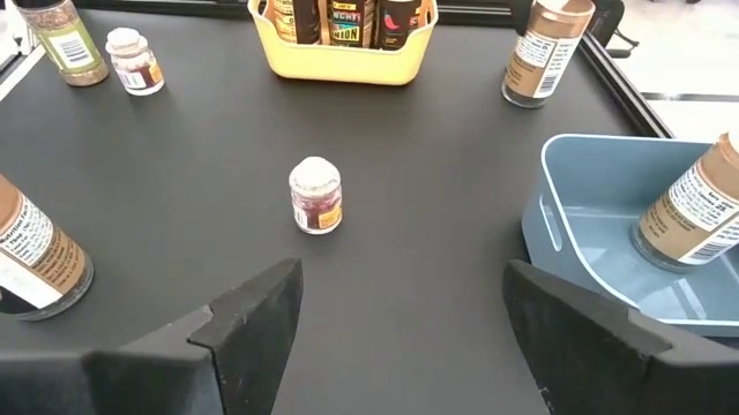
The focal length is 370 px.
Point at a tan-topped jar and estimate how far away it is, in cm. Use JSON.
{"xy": [543, 53], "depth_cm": 39.6}
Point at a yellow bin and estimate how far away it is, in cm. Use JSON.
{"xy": [321, 62], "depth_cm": 42.0}
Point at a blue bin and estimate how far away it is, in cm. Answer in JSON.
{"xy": [606, 174], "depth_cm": 31.8}
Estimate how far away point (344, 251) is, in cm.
30.7
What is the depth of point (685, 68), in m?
2.290
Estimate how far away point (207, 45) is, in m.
0.480
